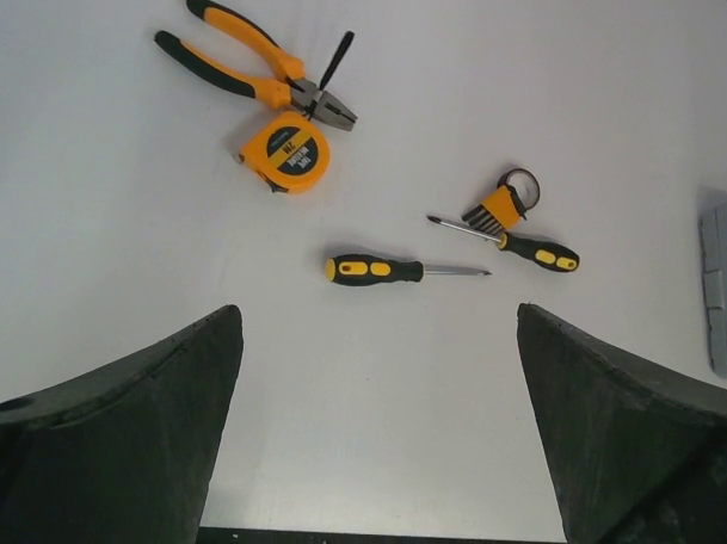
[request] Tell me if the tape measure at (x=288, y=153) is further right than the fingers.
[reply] no
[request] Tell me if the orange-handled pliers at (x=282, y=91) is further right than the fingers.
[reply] no
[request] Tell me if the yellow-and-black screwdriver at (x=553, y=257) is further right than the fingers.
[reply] yes
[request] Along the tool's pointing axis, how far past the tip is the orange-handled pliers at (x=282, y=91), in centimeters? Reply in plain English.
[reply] The forward distance from the fingertips along the gripper's axis to the orange-handled pliers at (x=282, y=91) is 25.8 centimeters.
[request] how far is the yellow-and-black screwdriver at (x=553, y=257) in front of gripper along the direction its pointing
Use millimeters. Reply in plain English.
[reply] For the fingertips to be even with the yellow-and-black screwdriver at (x=553, y=257), the arm must advance 195 millimeters.
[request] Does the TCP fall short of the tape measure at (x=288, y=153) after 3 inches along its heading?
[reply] yes
